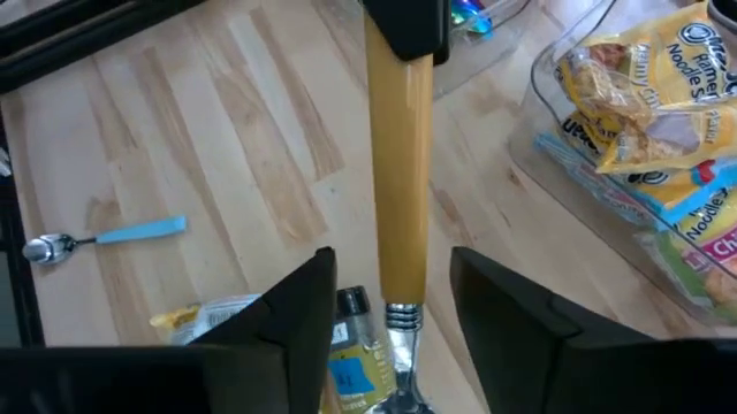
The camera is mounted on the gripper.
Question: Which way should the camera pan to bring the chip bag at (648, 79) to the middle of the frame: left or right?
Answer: right

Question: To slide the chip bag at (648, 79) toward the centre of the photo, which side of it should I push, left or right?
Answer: right

